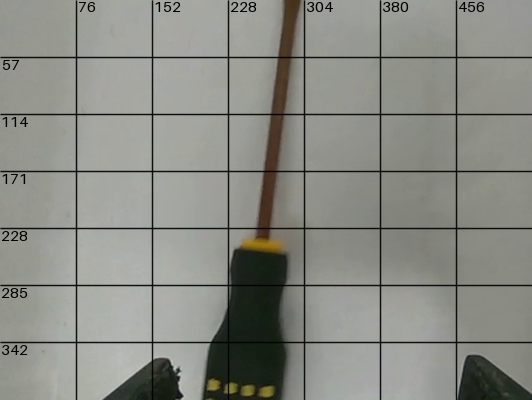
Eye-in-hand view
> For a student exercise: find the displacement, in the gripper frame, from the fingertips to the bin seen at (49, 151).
4.0 inches left, 0.3 inches up, 4.1 inches forward.
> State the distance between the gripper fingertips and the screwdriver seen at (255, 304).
2.6 inches.
